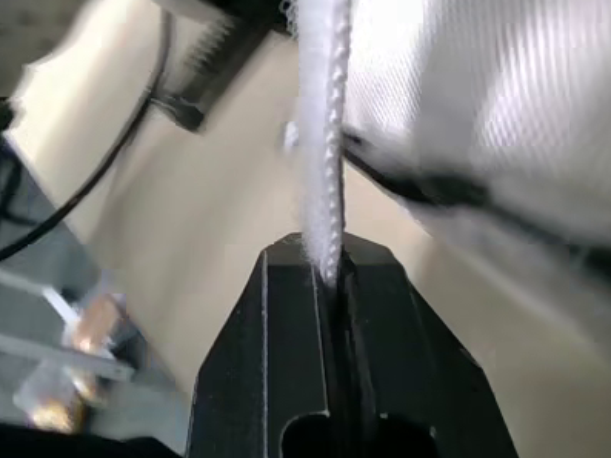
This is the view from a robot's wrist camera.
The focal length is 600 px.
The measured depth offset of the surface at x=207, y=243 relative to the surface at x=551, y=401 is 0.105m.
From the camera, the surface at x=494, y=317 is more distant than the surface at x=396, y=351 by 0.062m.
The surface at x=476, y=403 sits 0.065m from the camera.
